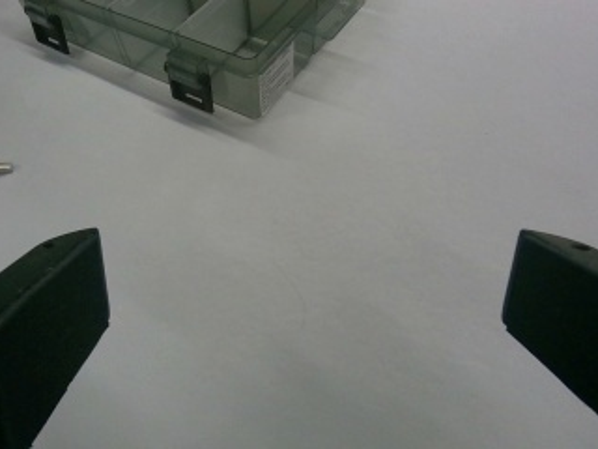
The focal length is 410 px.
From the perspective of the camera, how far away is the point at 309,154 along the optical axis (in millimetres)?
218

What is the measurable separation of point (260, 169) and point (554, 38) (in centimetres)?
20.5

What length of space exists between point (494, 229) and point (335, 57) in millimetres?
140

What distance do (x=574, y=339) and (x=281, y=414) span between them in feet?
0.350

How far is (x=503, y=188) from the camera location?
20.8 cm

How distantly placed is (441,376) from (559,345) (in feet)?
0.284

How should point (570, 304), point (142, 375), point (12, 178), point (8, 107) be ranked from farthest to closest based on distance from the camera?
1. point (8, 107)
2. point (12, 178)
3. point (142, 375)
4. point (570, 304)

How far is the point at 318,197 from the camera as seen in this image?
204 mm

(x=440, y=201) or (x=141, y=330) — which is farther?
(x=440, y=201)

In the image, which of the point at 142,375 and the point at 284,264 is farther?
the point at 284,264

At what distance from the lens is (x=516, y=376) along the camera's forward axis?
163 mm

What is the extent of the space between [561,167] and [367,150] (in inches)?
3.80

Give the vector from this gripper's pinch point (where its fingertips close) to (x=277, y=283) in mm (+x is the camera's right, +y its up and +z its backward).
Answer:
(-9, -20, -68)

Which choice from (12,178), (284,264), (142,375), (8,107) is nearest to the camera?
(142,375)

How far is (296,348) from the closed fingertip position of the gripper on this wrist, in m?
0.070

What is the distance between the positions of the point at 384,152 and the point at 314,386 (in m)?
0.123

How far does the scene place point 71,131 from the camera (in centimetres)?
22.5

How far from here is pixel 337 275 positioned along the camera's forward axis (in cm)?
18.3

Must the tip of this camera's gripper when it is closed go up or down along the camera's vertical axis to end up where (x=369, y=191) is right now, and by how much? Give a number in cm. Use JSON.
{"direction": "up", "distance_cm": 2.3}

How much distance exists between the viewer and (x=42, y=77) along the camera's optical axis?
0.249 m

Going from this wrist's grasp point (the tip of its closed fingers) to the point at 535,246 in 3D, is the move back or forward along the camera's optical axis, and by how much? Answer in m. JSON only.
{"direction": "back", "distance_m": 0.026}

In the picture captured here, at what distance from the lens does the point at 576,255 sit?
0.264 feet

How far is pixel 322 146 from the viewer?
0.723 ft

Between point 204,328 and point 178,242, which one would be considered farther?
point 178,242

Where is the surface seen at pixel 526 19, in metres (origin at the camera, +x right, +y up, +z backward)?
(0.146, 0.133, -0.275)

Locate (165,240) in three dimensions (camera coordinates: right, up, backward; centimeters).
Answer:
(-6.4, -0.8, -19.1)

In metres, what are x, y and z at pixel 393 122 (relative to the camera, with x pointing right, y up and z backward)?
(0.052, 0.056, -0.229)
